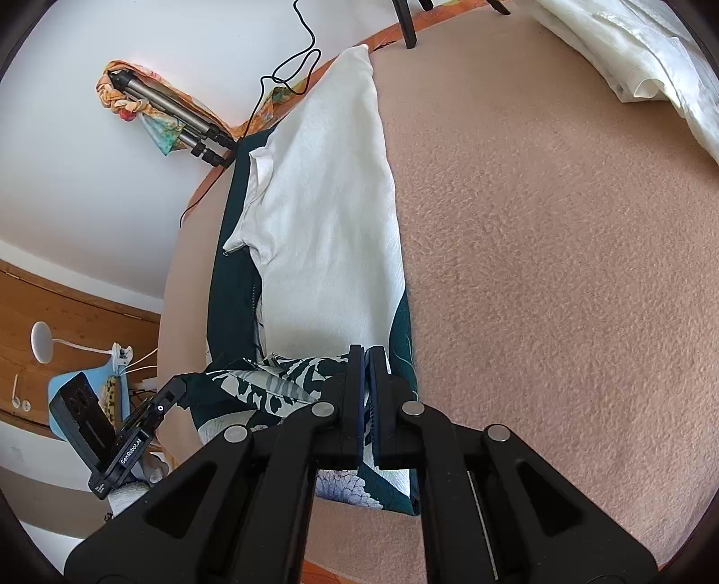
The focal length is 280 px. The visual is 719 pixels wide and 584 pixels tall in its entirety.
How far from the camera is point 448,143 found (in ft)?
0.525

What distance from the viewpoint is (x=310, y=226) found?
8.37 inches

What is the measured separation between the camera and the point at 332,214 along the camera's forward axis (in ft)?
0.653

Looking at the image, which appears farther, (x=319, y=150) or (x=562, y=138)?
(x=319, y=150)

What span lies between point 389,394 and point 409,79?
0.845ft

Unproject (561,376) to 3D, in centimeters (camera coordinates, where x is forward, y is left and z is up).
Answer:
(9.1, -8.6, -4.0)

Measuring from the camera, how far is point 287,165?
250mm

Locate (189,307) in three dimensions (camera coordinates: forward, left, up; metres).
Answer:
(0.363, 0.262, -0.038)

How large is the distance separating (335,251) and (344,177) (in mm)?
63

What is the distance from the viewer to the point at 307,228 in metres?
0.215

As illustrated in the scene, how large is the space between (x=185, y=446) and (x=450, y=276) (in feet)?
1.380

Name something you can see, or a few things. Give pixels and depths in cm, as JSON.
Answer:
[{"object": "white fabric", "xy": [333, 202], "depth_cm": 20.3}]

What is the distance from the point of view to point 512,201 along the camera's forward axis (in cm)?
12.6

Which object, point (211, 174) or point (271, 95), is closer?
point (271, 95)

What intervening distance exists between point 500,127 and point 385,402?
0.170 m

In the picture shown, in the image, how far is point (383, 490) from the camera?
0.329 ft

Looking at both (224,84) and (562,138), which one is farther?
(224,84)

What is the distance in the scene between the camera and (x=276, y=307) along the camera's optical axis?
20.8 centimetres
